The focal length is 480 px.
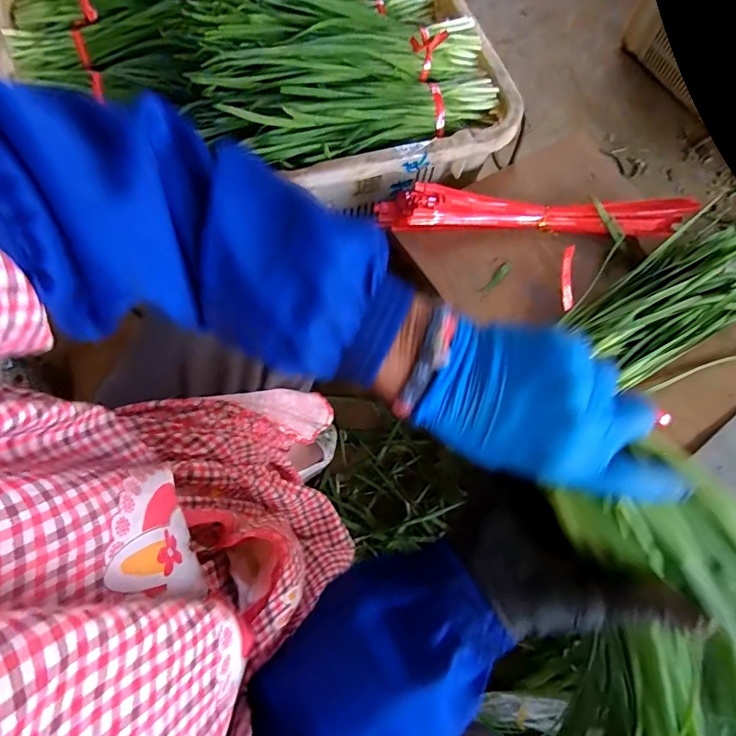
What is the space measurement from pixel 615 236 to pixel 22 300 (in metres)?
0.673

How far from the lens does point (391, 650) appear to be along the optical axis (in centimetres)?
25.4

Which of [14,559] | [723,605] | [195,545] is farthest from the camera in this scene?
[195,545]

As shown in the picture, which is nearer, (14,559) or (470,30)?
(14,559)

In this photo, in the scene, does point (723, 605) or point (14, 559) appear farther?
point (723, 605)

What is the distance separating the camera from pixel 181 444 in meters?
0.411

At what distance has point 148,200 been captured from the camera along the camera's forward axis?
0.205 m

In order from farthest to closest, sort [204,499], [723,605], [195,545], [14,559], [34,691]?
[204,499] → [195,545] → [723,605] → [14,559] → [34,691]

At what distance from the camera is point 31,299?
0.652 feet

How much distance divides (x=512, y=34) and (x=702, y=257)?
95.7 cm

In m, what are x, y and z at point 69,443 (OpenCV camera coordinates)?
(-0.168, 0.042, 0.267)

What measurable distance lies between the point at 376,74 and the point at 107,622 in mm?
687

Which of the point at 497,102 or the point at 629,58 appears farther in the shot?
the point at 629,58

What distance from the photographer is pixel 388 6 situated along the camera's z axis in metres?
0.744

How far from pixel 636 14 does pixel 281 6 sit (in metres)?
1.058

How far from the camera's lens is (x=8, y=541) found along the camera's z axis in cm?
17.7

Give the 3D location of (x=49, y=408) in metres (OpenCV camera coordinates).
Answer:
(-0.155, 0.020, 0.232)

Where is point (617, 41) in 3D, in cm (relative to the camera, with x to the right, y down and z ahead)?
(64.9, -85.0, 123.9)

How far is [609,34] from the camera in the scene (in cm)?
124.9

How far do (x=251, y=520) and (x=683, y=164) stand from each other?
4.153 feet

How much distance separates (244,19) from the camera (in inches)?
23.84

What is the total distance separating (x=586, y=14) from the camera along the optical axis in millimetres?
1273

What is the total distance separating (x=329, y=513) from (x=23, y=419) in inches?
14.52
